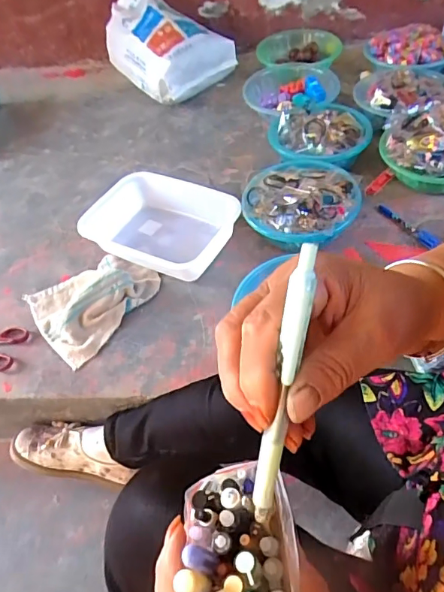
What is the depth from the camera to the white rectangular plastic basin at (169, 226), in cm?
92.5
